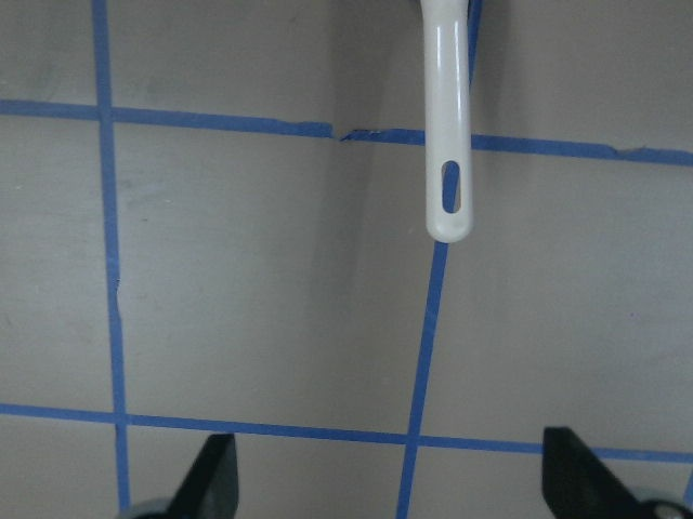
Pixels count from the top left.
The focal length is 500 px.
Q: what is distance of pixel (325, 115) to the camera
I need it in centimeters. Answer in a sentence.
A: From the lens, pixel (325, 115) is about 33.7 cm away.
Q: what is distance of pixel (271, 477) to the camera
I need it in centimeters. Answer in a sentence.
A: From the lens, pixel (271, 477) is about 42.3 cm away.
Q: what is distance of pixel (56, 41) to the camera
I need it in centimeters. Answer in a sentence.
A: From the lens, pixel (56, 41) is about 32.6 cm away.
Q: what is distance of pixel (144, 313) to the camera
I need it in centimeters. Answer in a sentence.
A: From the lens, pixel (144, 313) is about 38.1 cm away.
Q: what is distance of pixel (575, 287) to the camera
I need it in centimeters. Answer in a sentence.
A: From the lens, pixel (575, 287) is about 36.9 cm away.
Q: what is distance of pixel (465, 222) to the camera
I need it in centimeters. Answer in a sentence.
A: From the lens, pixel (465, 222) is about 26.6 cm away.
